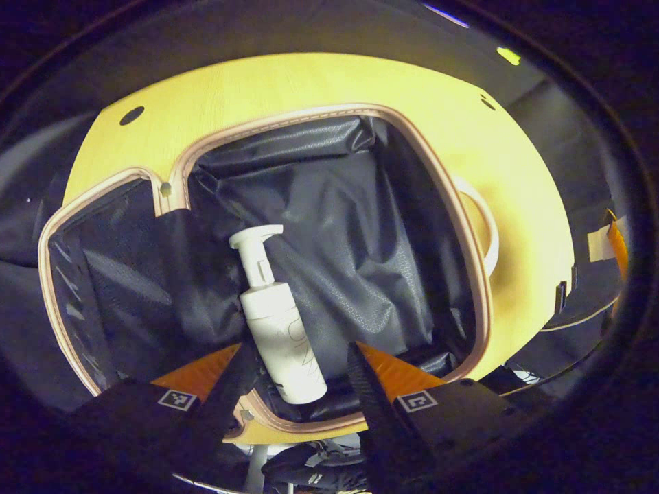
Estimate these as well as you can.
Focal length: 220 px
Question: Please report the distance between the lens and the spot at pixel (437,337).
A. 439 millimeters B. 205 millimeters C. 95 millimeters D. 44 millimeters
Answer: B.

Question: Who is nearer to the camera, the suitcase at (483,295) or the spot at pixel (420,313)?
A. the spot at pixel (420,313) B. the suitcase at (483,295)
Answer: B.

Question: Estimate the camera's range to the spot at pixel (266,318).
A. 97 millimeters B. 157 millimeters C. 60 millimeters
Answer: B.

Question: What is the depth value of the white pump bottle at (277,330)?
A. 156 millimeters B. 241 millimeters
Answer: A.

